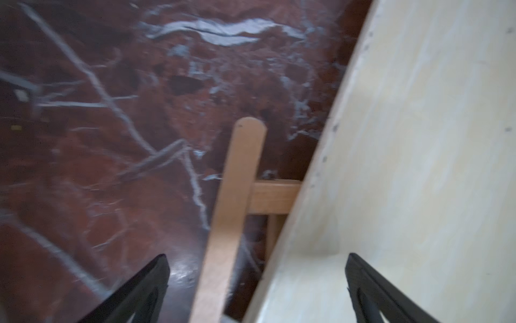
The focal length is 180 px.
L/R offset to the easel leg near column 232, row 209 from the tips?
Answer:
0.015 m to the left
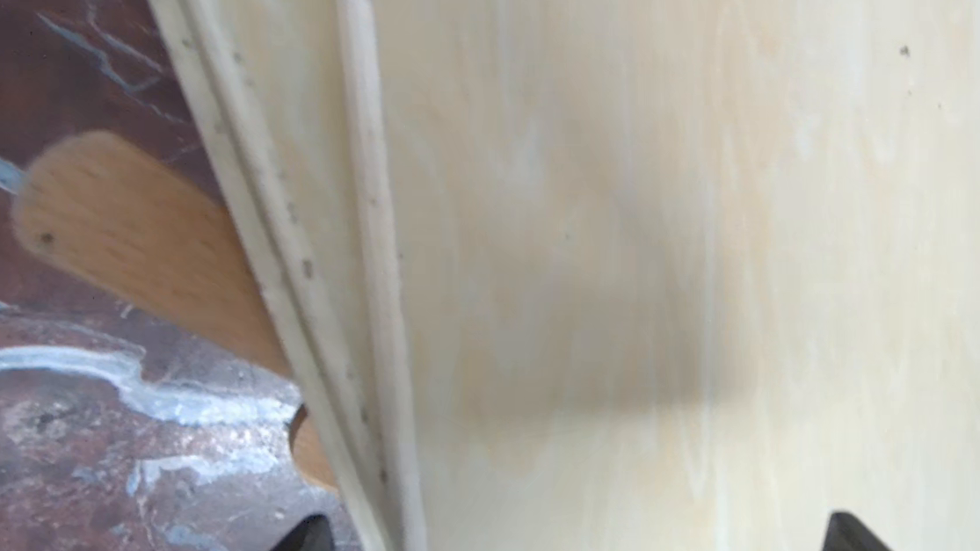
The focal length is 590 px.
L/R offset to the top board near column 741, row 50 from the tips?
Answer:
0.033 m to the right
